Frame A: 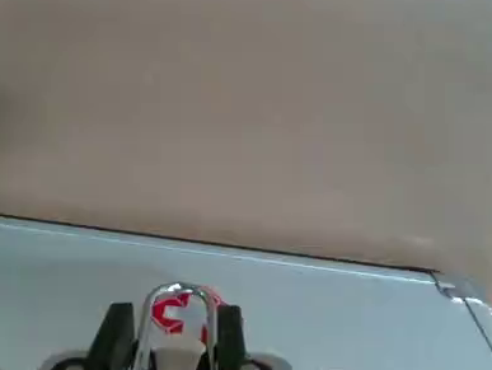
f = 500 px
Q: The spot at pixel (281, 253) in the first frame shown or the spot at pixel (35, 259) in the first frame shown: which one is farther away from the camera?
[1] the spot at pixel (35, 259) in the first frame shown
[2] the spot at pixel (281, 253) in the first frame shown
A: 2
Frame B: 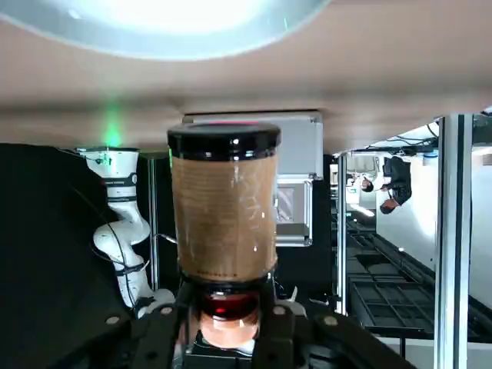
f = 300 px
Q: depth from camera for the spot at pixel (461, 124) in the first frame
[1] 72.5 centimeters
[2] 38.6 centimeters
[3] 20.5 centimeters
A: 3
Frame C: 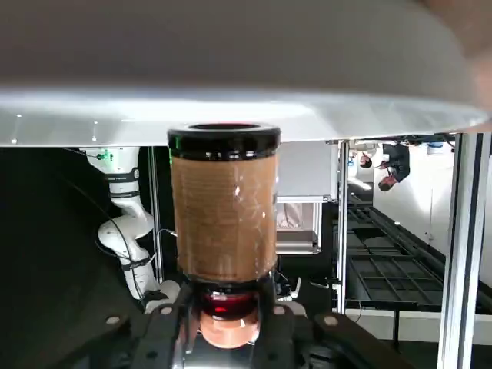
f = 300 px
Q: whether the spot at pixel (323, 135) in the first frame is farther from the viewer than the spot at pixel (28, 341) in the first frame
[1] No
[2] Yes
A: 2
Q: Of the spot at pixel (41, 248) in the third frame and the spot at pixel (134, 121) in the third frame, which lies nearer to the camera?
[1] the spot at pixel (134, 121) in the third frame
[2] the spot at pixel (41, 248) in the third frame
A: 1
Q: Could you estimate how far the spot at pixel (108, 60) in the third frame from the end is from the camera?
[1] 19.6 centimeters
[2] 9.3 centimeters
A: 1
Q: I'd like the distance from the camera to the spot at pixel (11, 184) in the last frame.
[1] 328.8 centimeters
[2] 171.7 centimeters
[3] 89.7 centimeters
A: 3
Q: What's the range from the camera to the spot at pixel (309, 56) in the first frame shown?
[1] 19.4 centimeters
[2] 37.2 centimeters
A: 1
